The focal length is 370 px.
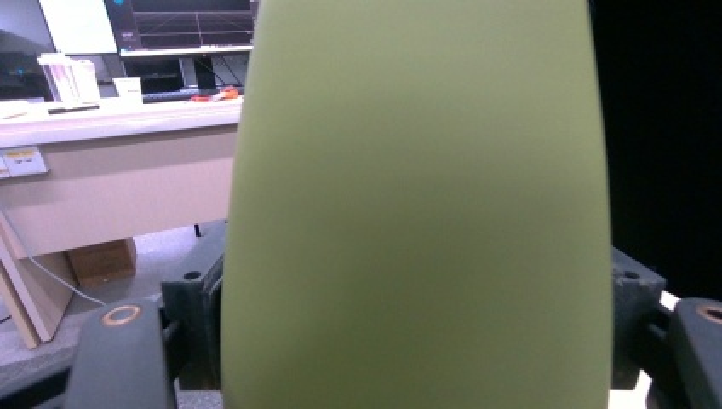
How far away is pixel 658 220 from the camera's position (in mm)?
996

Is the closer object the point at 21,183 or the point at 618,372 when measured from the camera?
the point at 618,372

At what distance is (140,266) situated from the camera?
5.560ft

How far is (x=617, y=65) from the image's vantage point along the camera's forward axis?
992mm

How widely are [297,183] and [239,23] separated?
1687mm

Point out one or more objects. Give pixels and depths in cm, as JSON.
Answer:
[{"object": "green bottle", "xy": [416, 212], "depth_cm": 5.9}]

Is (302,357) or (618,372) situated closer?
(302,357)

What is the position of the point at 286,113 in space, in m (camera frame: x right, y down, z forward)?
(-0.012, -0.015, 0.061)

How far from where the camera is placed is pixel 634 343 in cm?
8.2

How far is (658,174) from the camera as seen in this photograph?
3.193ft

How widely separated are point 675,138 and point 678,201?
163 millimetres

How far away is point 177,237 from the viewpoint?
194.6 cm

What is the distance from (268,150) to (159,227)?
1.43 meters

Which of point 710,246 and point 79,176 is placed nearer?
point 710,246

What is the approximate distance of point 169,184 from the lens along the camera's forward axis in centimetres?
125.8

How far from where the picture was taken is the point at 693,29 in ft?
2.82

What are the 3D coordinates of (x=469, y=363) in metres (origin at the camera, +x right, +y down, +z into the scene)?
(0.017, 0.025, 0.059)

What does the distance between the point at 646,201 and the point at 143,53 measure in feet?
5.79
